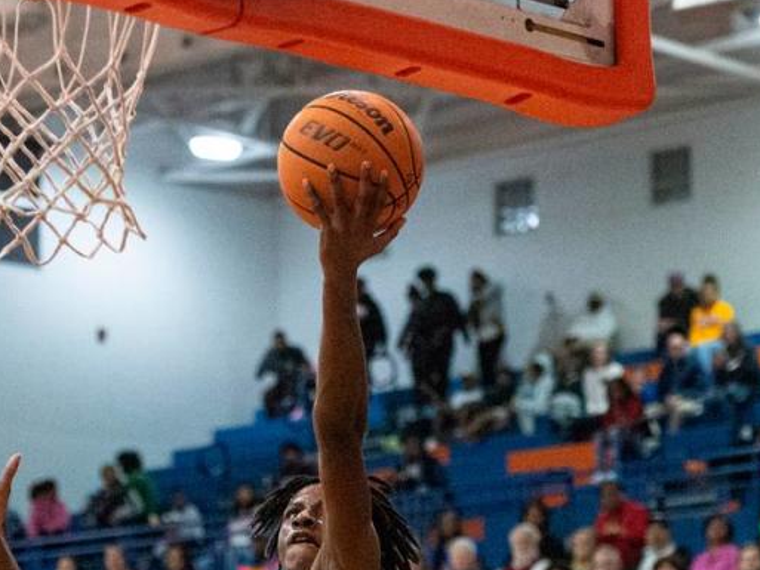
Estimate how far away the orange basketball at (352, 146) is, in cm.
453.9
